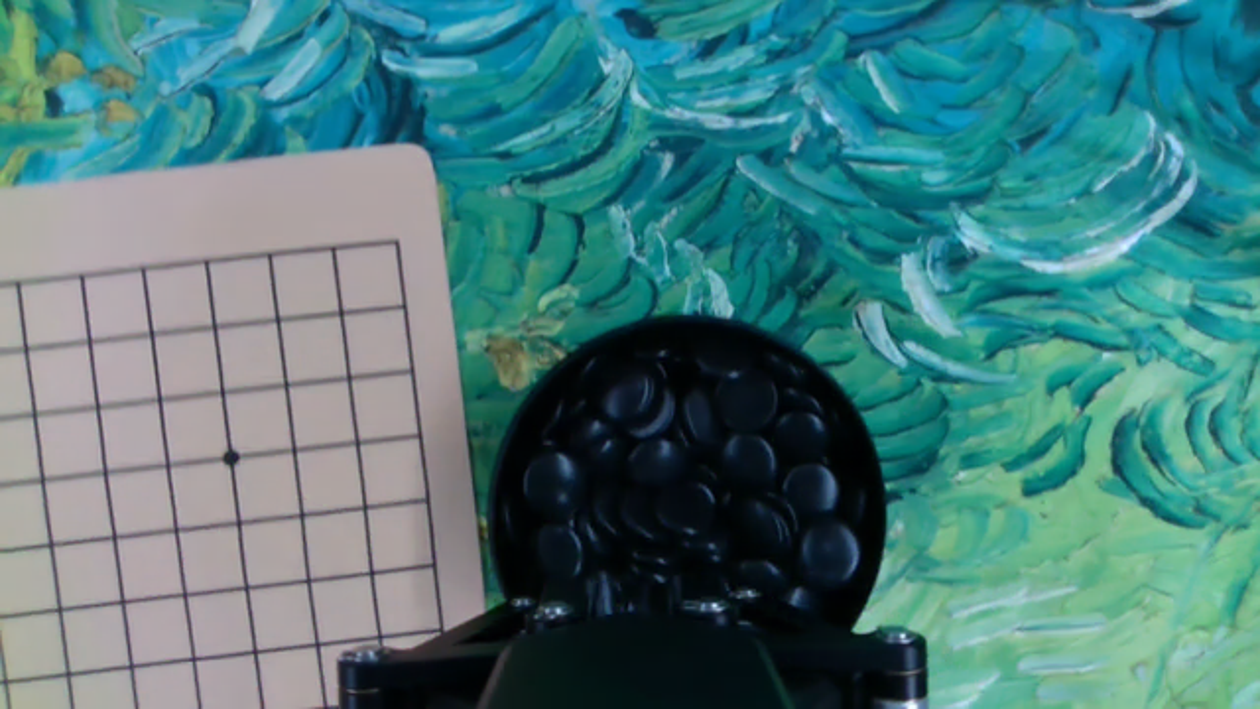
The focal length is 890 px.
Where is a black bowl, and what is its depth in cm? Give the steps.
Position in the image: (690, 463)
Endpoints: (503, 447), (880, 482)
Size in the image = sqrt((880 - 503)^2 + (482 - 447)^2) = 379 px
Actual size ≈ 12.5 cm
Depth = focal length * actual size / size in the image = 890 * 12.5 / 379 = 29.4 cm
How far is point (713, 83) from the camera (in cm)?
33.2
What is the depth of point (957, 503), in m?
0.338
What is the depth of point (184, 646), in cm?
32.7
